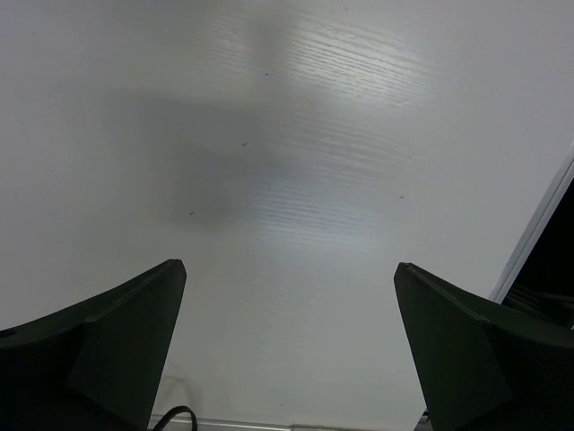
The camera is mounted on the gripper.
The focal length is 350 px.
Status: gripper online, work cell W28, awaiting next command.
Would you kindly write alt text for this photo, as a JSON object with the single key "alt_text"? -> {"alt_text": "View from a gripper camera looking down at a plain, pale tabletop, with two dark gripper fingers at the lower corners."}
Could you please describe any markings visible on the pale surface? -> It has a few small dark specks scattered across it.
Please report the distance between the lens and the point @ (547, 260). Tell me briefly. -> 12.0 in, roughly.
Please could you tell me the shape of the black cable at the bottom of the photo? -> Curved, like an arch
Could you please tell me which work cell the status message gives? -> The status message gives the work cell as W28.
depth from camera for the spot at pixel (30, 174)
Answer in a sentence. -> That's 9.7 in.
